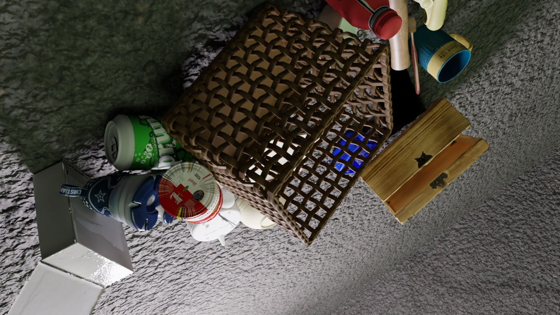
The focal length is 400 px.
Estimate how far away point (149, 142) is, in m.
0.61
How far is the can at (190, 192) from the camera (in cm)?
64.9
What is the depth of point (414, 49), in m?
0.84
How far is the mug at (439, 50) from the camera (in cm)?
86.0
